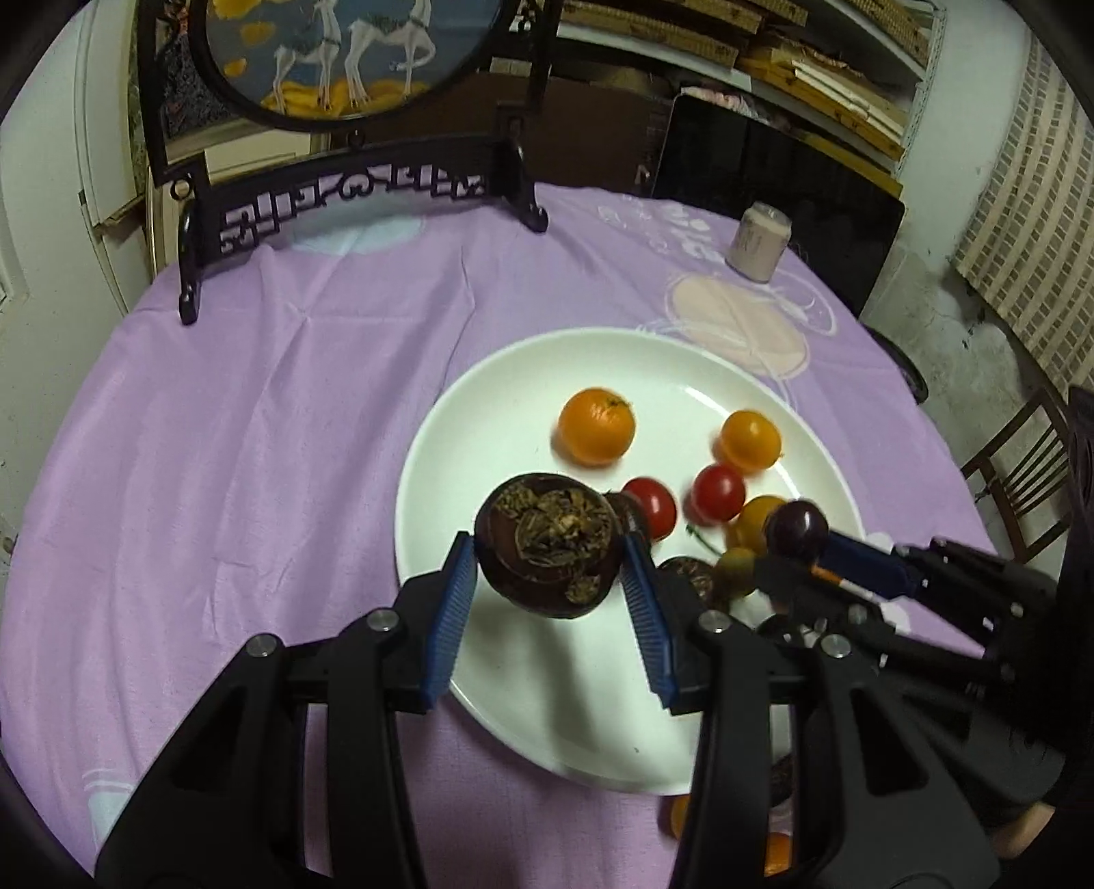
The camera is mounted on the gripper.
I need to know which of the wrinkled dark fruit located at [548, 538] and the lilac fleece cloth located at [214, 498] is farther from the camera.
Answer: lilac fleece cloth
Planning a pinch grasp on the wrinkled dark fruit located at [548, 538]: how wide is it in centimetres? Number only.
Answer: 4.2
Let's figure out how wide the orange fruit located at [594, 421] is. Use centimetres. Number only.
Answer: 3.9
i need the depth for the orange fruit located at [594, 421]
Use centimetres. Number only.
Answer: 20.7
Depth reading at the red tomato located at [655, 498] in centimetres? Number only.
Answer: 19.2
